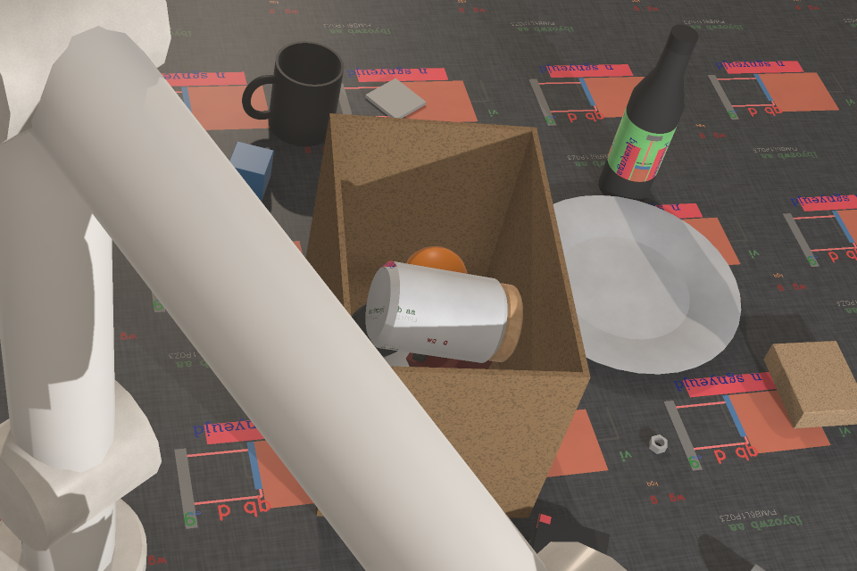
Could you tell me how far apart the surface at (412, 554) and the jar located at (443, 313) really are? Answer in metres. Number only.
0.50

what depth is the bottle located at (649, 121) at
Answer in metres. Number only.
1.49

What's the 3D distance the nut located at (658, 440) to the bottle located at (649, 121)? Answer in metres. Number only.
0.36

